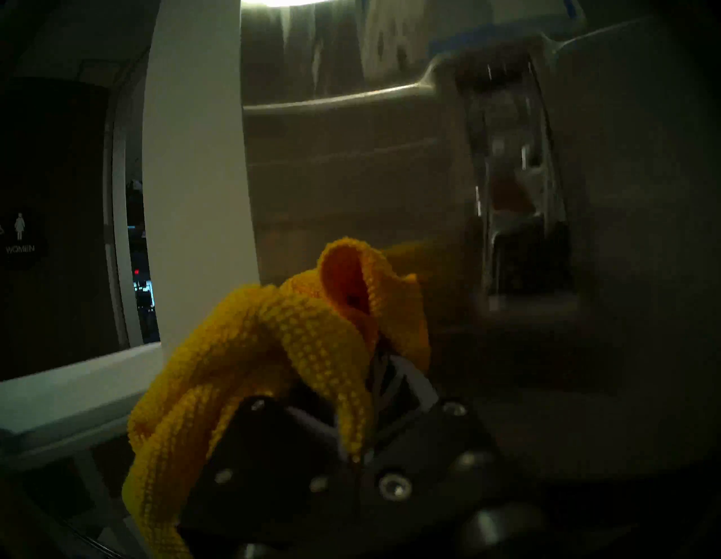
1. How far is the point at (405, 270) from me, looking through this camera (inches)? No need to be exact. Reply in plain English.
Along the camera's viewing axis, the point at (405, 270) is 4 in out.
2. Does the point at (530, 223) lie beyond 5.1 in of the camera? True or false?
False
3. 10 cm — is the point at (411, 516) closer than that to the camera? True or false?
True
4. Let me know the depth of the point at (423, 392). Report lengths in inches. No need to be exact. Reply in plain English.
Relative to the camera, the point at (423, 392) sits at a depth of 3 in.
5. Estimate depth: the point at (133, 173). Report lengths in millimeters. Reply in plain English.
The distance from the camera to the point at (133, 173) is 2920 mm.
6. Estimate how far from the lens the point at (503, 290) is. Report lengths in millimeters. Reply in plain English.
From the lens, the point at (503, 290) is about 84 mm away.
